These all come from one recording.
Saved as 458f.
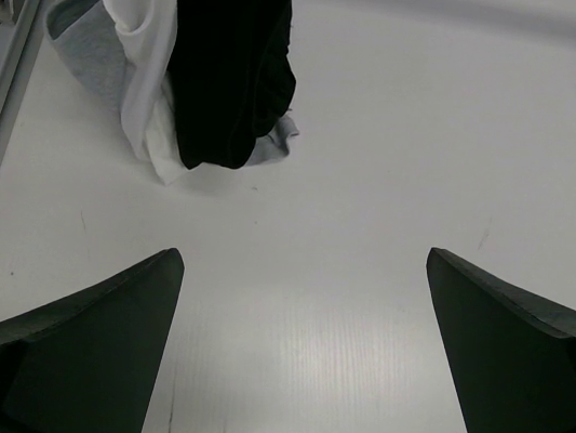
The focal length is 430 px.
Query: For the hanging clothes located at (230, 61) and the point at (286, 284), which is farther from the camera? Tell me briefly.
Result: Looks like the point at (286, 284).
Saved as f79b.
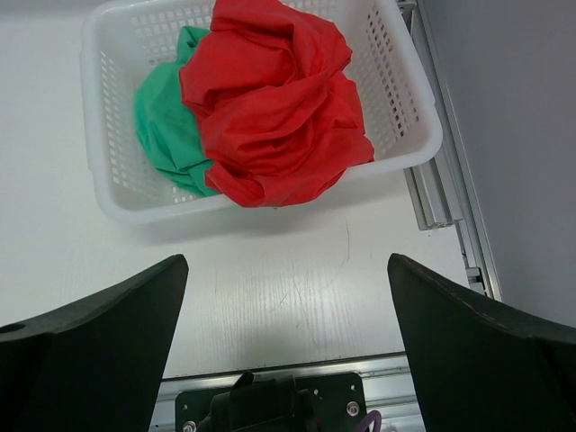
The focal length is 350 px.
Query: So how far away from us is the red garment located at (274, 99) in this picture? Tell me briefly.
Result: 31.3 cm or so.
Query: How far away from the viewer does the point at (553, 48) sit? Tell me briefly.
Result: That's 33.6 cm.
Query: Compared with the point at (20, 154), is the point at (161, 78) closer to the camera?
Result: yes
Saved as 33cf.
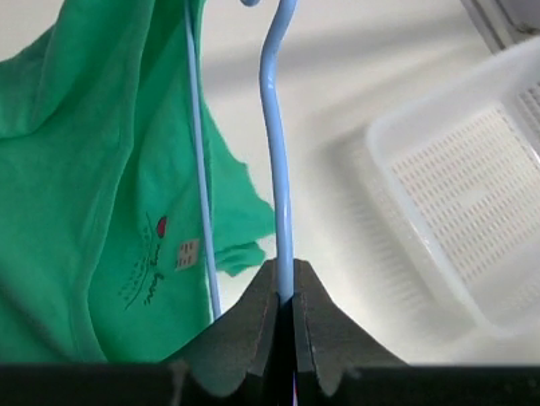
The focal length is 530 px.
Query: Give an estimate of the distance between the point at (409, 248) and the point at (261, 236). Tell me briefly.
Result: Roughly 17.9 cm in a straight line.
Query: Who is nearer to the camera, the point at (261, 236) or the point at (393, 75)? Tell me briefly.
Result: The point at (261, 236) is closer.
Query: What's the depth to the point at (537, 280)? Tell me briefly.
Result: I'd estimate 59.6 cm.
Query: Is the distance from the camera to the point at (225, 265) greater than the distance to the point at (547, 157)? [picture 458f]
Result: no
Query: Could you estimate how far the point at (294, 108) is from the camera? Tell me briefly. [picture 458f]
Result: Maybe 43.5 cm.
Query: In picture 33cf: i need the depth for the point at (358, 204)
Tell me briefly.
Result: 63.1 cm or so.
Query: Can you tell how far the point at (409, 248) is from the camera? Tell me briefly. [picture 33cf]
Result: It's roughly 61.4 cm from the lens.
